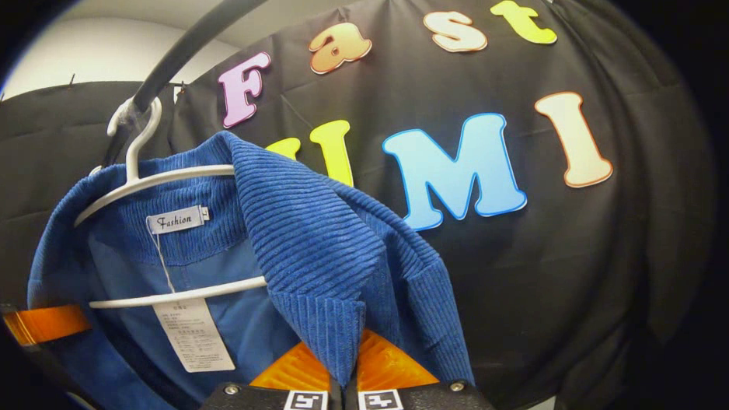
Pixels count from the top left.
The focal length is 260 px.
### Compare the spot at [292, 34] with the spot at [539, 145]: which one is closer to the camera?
the spot at [539, 145]

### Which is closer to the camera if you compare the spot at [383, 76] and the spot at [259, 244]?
the spot at [259, 244]

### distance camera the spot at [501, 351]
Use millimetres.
about 509 mm

